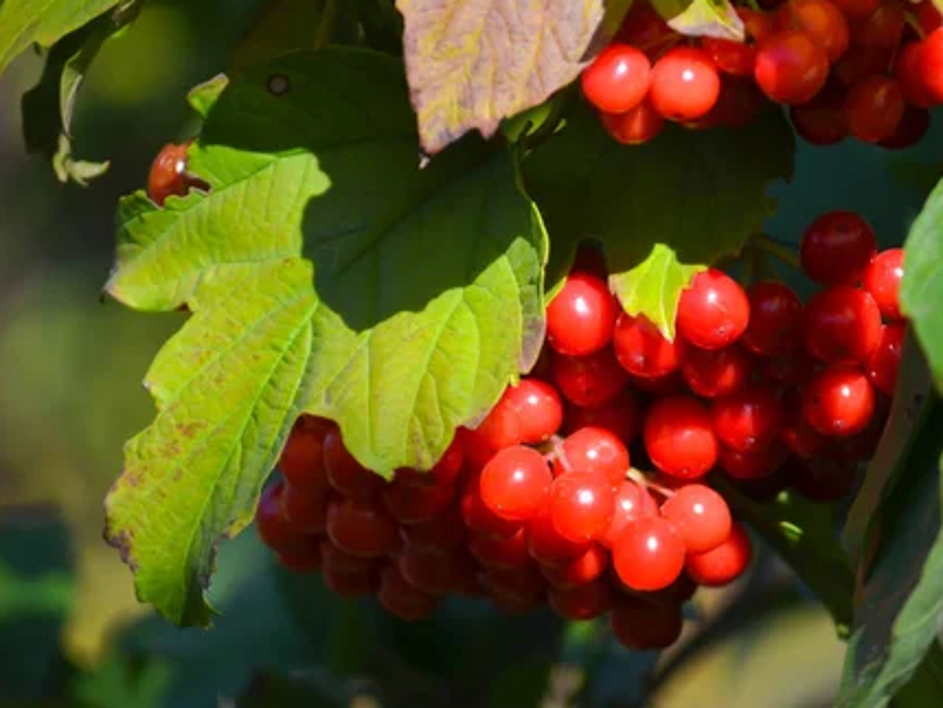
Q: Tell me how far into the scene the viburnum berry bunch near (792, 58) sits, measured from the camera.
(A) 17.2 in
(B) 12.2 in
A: (B)
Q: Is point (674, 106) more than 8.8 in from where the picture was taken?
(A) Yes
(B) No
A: (A)
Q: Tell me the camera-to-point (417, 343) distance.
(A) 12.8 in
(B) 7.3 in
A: (A)
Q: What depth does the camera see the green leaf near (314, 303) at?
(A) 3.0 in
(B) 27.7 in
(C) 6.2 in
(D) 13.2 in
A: (D)
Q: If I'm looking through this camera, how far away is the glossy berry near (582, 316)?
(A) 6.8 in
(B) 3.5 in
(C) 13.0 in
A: (C)
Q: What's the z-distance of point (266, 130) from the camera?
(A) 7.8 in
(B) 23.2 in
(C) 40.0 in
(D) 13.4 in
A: (D)
